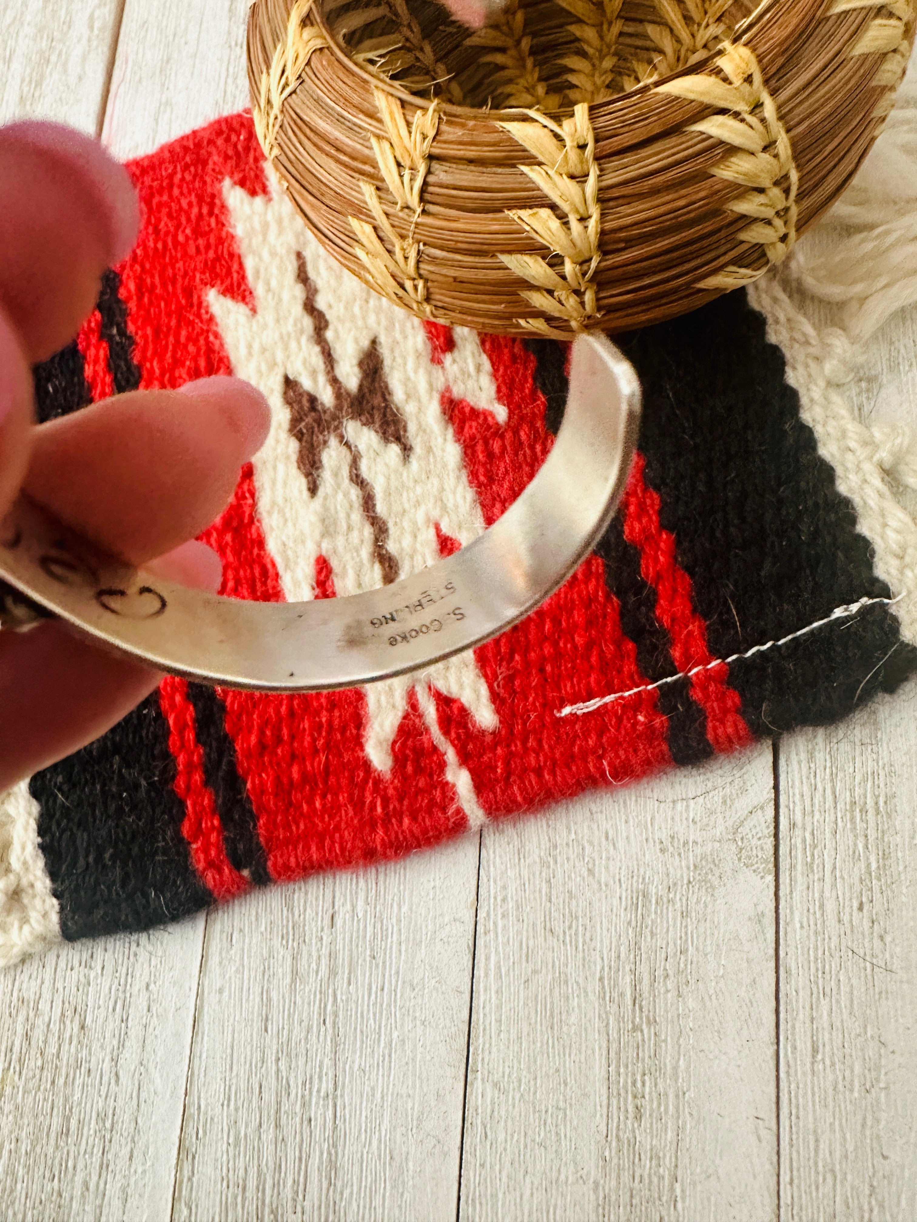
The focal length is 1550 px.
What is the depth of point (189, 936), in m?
0.36
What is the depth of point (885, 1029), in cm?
33.3
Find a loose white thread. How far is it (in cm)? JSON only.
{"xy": [728, 660], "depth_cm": 35.5}
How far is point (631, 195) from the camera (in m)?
0.31
